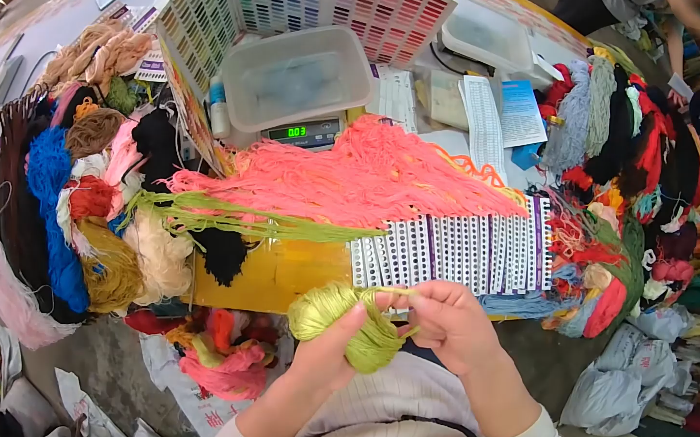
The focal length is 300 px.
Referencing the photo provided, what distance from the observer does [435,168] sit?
661 millimetres

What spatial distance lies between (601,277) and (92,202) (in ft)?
4.186

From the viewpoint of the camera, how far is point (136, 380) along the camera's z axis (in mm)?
1010

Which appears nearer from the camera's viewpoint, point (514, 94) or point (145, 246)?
point (145, 246)

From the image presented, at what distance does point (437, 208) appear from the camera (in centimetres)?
62.4

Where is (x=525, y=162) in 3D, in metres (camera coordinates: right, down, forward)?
(0.484, -0.156, 0.712)

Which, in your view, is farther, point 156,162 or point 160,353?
point 160,353

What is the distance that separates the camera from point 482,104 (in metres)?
0.672

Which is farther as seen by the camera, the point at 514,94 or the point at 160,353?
the point at 160,353

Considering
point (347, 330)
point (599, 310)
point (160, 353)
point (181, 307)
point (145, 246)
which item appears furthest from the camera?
point (160, 353)

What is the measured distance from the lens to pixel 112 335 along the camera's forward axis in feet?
3.353

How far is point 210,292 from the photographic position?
1.943 feet

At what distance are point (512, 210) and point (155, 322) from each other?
1.090 metres

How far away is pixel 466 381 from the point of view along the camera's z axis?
24.3 cm

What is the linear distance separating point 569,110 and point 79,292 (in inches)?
49.52

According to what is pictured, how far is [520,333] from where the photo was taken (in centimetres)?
127.1

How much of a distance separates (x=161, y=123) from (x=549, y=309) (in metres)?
1.060

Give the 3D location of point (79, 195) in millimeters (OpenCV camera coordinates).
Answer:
(-474, -46, 362)

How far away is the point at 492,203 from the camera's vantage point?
0.649 meters

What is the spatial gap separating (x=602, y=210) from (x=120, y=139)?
1310 mm

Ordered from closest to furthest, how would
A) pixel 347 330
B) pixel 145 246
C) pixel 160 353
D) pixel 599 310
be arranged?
pixel 347 330, pixel 145 246, pixel 599 310, pixel 160 353

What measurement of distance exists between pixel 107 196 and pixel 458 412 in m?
0.687

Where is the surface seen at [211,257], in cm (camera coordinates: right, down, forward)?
(-29.1, 8.1, 57.7)
